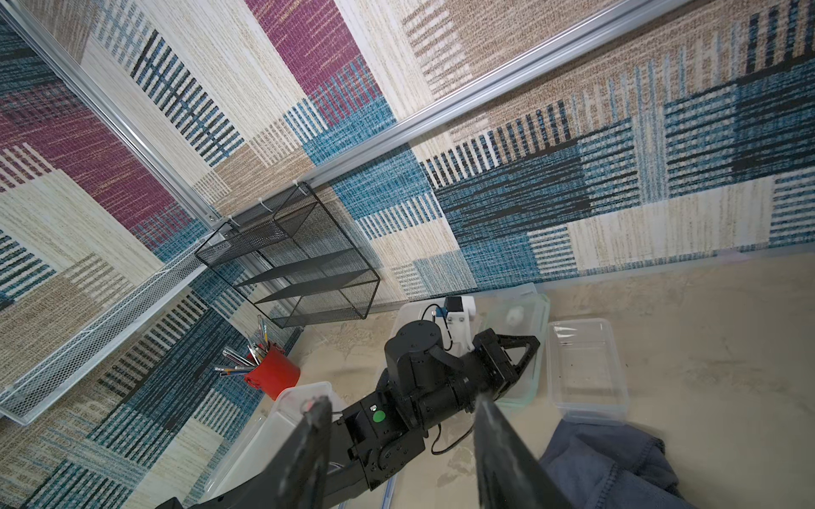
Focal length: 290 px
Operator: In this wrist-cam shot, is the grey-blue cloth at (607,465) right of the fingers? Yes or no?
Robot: Yes.
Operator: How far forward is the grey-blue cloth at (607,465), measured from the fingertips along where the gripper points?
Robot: About 0.123 meters.
